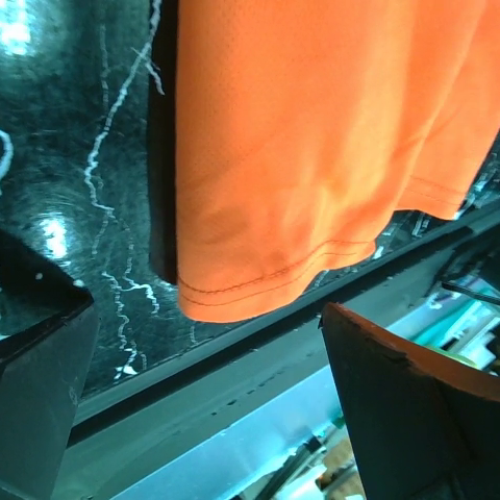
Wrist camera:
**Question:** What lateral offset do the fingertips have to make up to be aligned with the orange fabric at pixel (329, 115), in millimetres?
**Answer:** The left-right offset of the orange fabric at pixel (329, 115) with respect to the end effector is 37 millimetres to the right.

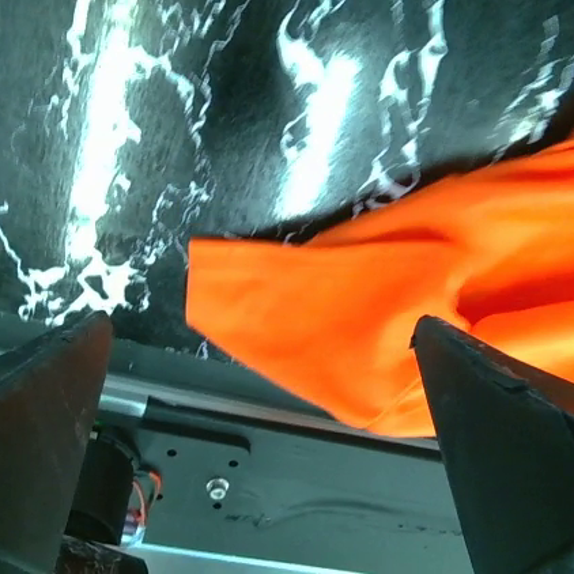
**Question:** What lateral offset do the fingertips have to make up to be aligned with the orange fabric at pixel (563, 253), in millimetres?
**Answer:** The left-right offset of the orange fabric at pixel (563, 253) with respect to the end effector is 150 millimetres to the right.

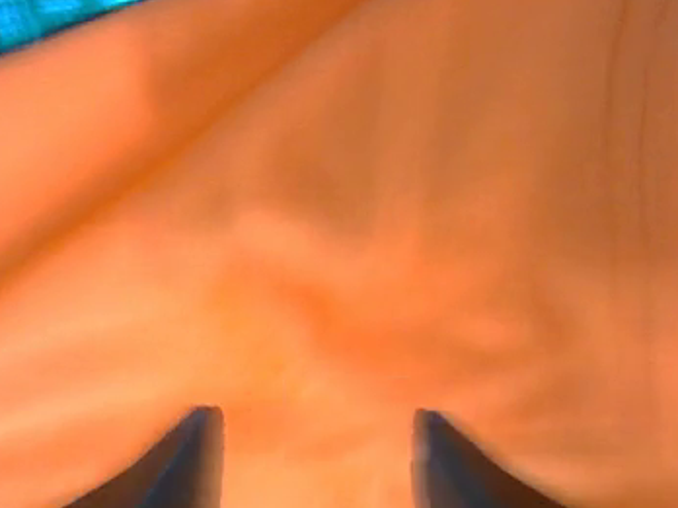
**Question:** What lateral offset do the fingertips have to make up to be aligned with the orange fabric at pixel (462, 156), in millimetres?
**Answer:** The left-right offset of the orange fabric at pixel (462, 156) with respect to the end effector is 34 millimetres to the right.

